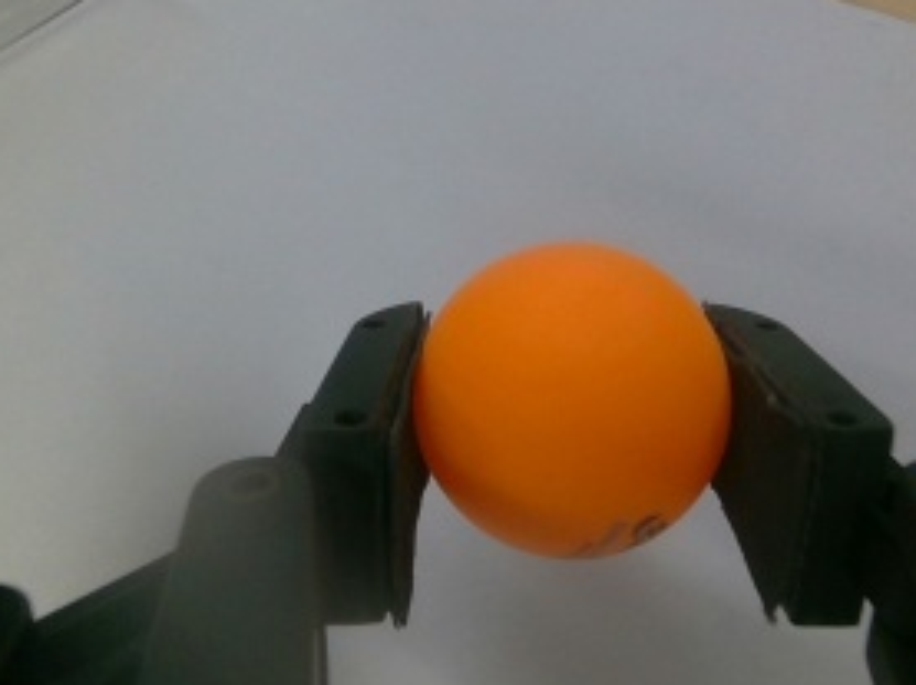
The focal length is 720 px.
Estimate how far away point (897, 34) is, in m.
0.231
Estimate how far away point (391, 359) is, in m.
0.085
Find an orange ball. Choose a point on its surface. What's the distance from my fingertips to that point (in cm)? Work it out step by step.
Where the fingertips would meet: at (555, 358), depth ≈ 11.2 cm
Orange ball: at (570, 392), depth ≈ 7.1 cm
Ahead = object depth − fingertip depth = 7.1 − 11.2 = -4.1 cm
Right of the fingertips ≈ -0.2 cm
Down from the fingertips ≈ 0.1 cm
Straight-line distance = √(ahead² + right² + down²) = √((-4.1)² + (-0.2)² + 0.1²) = 4.1 cm
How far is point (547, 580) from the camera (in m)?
0.144
